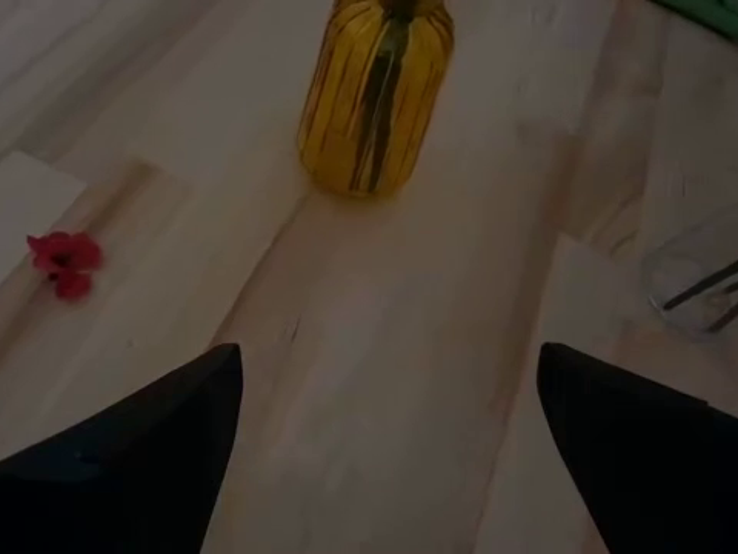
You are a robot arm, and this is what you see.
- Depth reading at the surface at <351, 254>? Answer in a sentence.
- The estimated depth of the surface at <351, 254> from the camera is 25.9 centimeters.
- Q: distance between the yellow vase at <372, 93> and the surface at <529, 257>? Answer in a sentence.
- The estimated distance from the surface at <529, 257> to the yellow vase at <372, 93> is 12.9 centimeters.
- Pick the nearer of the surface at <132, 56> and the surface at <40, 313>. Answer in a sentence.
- Between the surface at <40, 313> and the surface at <132, 56>, the nearer to the camera turns out to be the surface at <40, 313>.
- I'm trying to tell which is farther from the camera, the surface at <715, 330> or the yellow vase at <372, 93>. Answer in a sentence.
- Measured from the camera, the farther of the surface at <715, 330> and the yellow vase at <372, 93> is the surface at <715, 330>.
